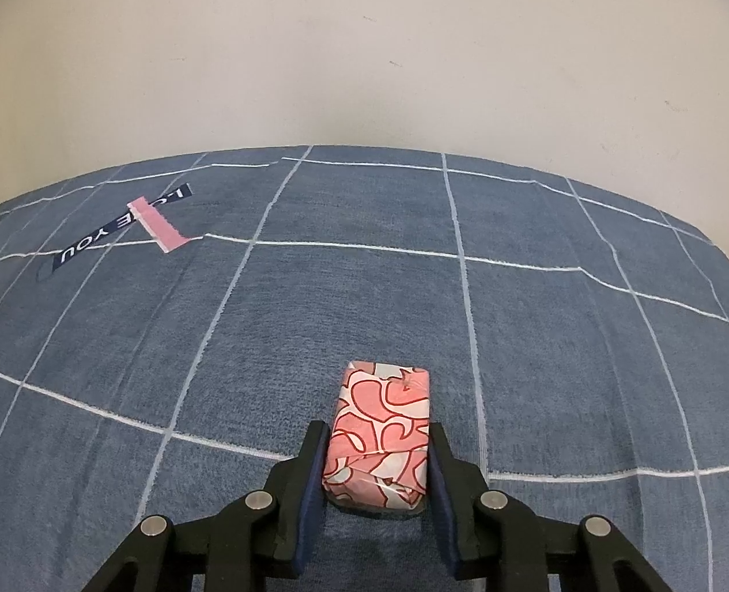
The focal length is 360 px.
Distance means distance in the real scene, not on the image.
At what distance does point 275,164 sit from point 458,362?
0.803ft

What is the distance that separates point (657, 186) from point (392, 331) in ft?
1.185

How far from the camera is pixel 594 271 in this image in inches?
7.90

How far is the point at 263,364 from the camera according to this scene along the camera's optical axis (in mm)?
149

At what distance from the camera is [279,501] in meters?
0.073

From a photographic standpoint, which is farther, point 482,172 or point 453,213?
point 482,172

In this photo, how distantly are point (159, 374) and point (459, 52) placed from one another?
1.088 feet

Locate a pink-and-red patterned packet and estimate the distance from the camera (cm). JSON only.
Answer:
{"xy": [380, 433], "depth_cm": 10.2}

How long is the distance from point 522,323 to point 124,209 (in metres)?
0.331

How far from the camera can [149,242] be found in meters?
0.220

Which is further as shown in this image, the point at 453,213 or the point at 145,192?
the point at 145,192

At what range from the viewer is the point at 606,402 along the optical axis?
0.433 feet

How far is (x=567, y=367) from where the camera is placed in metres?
0.147

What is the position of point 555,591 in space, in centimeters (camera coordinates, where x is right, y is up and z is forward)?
(6.6, -9.9, 7.6)

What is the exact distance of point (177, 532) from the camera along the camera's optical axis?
0.061 meters

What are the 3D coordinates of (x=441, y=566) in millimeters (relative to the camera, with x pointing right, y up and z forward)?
(25, -87, 89)

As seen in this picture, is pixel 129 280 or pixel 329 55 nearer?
pixel 129 280

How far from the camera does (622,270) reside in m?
0.204
